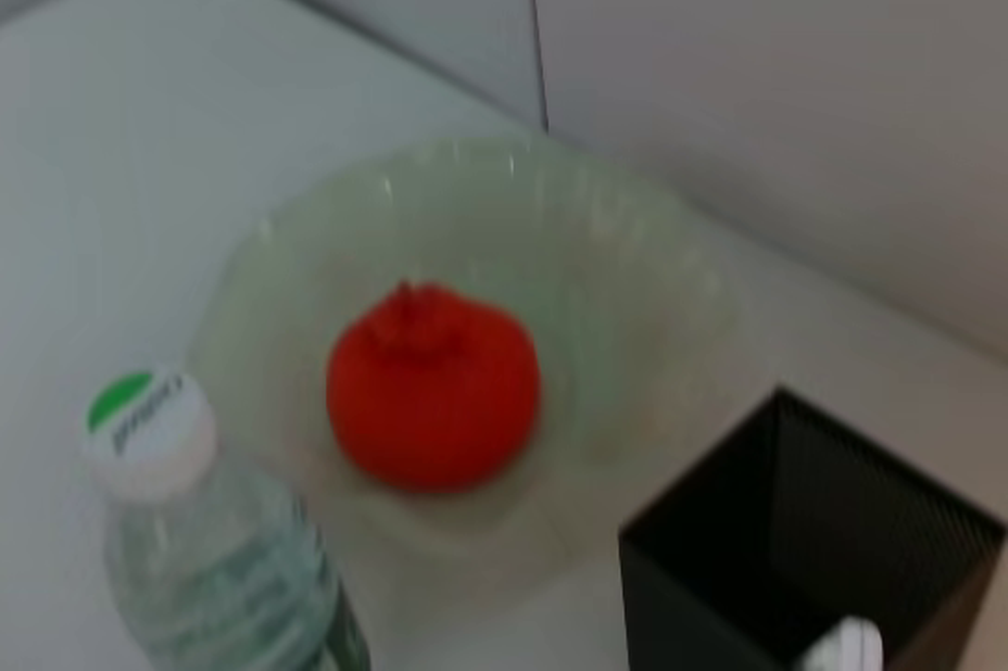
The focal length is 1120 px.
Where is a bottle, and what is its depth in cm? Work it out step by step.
Pixel: (223, 579)
Edge pixels: (110, 583), (297, 500)
Apparent span = √((297 − 110)² + (583 − 500)²) = 205 px
Actual span ≈ 5.2 cm
Depth = focal length × actual span ÷ apparent span = 1120 × 5.2 ÷ 205 = 28.4 cm
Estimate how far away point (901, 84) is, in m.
0.414
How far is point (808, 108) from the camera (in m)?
0.457
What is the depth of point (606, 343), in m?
0.487
